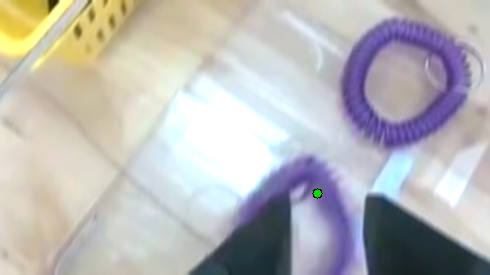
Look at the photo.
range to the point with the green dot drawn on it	18.7 cm
